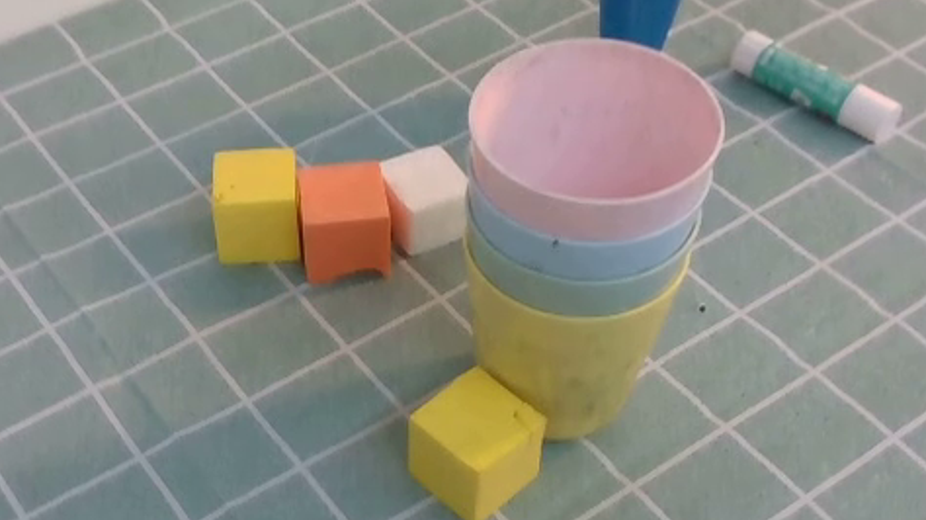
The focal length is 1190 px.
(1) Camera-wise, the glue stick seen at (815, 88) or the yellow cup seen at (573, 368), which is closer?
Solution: the yellow cup
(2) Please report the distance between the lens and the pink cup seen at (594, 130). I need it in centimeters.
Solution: around 40.7 cm
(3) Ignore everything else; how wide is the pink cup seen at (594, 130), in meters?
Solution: around 0.076 m
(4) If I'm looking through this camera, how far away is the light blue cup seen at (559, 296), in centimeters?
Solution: around 38.7 cm
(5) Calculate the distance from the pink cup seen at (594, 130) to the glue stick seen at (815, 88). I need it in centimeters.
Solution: around 23.2 cm
